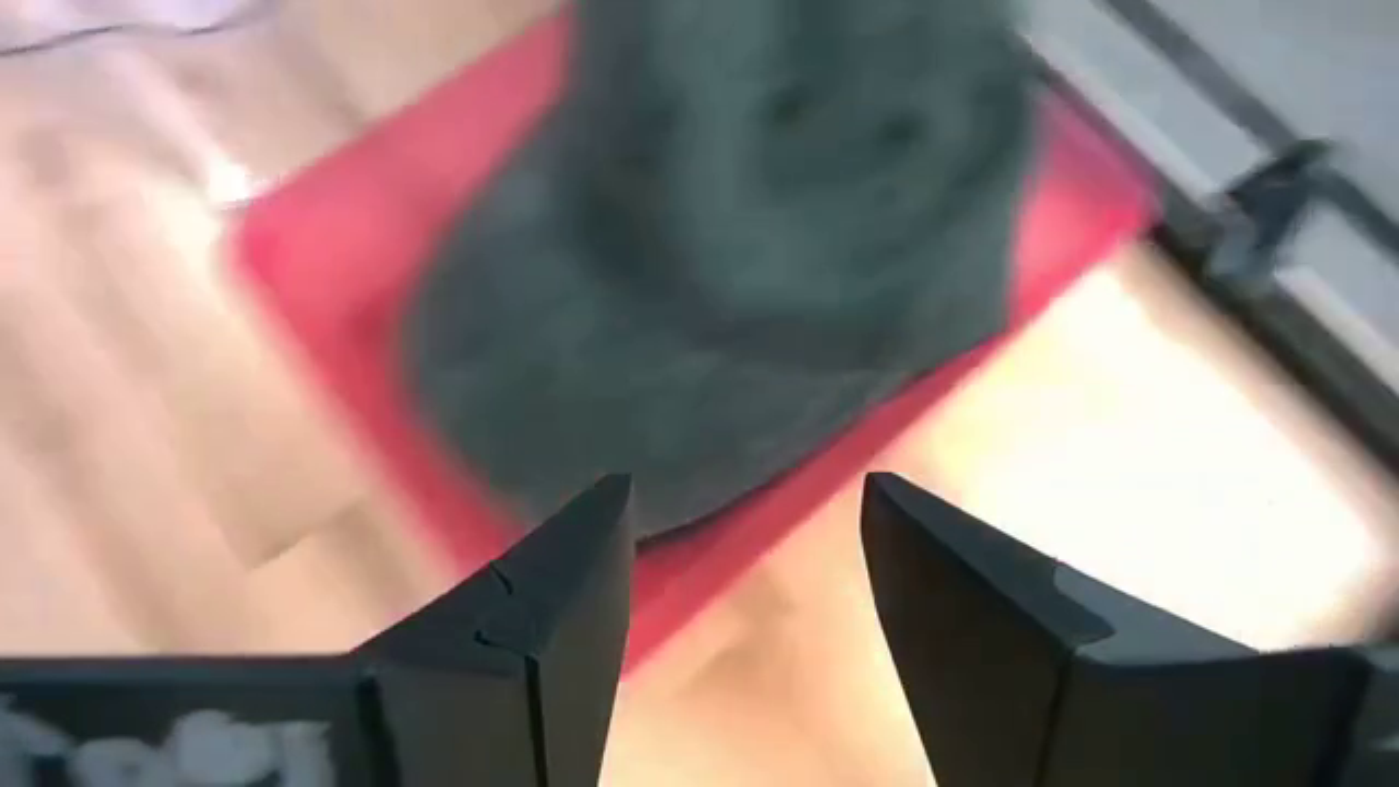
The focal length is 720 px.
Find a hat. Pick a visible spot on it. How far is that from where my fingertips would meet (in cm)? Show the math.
Where the fingertips would meet: pixel (766, 516), depth ≈ 10.9 cm
Hat: pixel (722, 261), depth ≈ 20.5 cm
Forward = object depth − fingertip depth = 20.5 − 10.9 = 9.6 cm
Right of the fingertips ≈ -0.3 cm
Down from the fingertips ≈ -5.7 cm
Straight-line distance = √(forward² + right² + down²) = √(9.6² + (-0.3)² + (-5.7)²) = 11.2 cm
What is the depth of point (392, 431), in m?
0.227
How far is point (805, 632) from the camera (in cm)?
26.3
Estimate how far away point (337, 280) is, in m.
0.249
